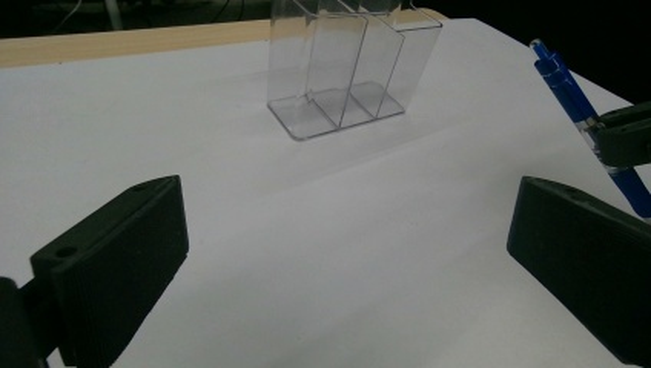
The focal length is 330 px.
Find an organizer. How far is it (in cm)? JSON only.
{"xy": [344, 69], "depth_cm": 24.4}
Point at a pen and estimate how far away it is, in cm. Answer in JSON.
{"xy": [571, 92], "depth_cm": 18.9}
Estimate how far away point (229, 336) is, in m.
0.167
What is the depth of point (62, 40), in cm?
35.8
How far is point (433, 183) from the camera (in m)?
0.268
